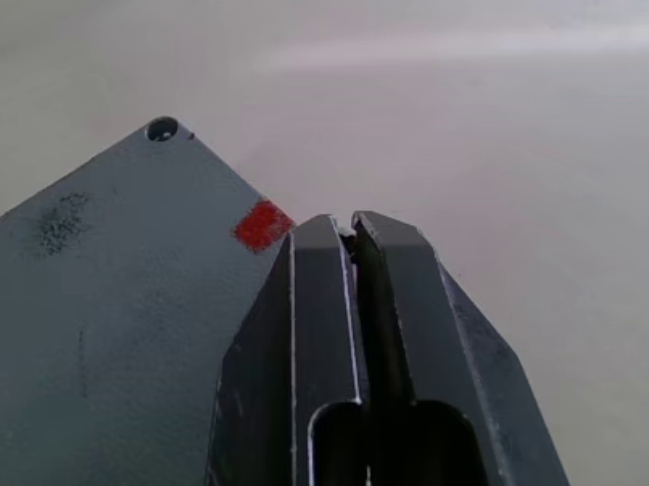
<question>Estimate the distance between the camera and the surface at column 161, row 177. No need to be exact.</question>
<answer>0.13 meters</answer>
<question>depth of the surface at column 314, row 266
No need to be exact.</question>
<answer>0.09 meters</answer>
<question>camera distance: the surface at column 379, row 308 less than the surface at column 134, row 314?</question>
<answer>yes</answer>
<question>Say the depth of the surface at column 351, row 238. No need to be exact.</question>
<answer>0.10 meters</answer>
